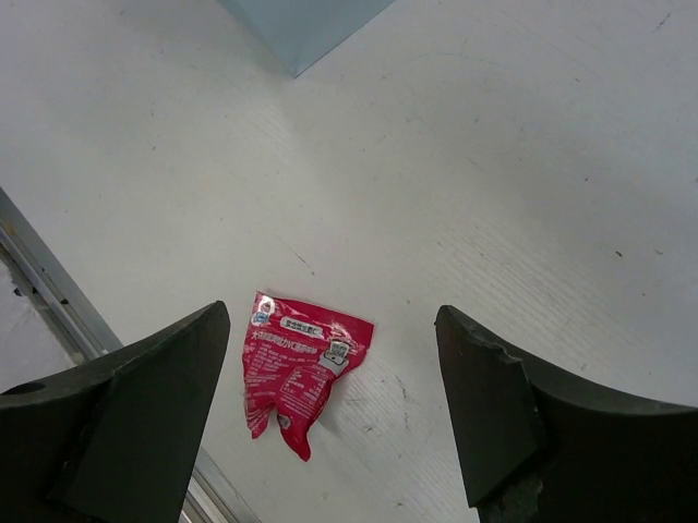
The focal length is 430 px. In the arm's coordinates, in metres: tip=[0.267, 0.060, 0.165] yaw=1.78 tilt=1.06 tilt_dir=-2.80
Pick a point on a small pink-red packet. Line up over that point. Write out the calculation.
Small pink-red packet: at (301, 345)
Where the gripper would land: (392, 326)
Error right in the picture ≈ -0.065 m
Error up in the picture ≈ -0.014 m
Picture right, in the arm's axes = (cos(yaw), sin(yaw)) = (cos(1.78), sin(1.78)) = (-0.208, 0.978)
Picture up, in the arm's axes = (-sin(yaw), cos(yaw)) = (-0.978, -0.208)
Move = error right * picture right + error up * picture up = -0.065 * (-0.208, 0.978) + (-0.014) * (-0.978, -0.208) = (0.027, -0.061) m
New position = tip + move = (0.267, 0.060) + (0.027, -0.061) = (0.294, -0.001) m
Distance to move = sqrt(0.027^2 + (-0.061)^2) = 0.067 m
Already lined up (within 0.02 m)? 0.067 >= 0.02, so no
